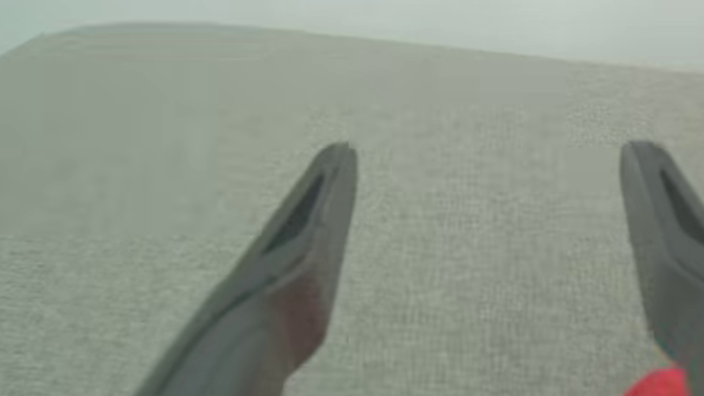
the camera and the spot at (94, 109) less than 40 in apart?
Yes.
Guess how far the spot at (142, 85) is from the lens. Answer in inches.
Roughly 16.9 in.
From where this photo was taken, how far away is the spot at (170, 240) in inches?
Roughly 11.7 in.
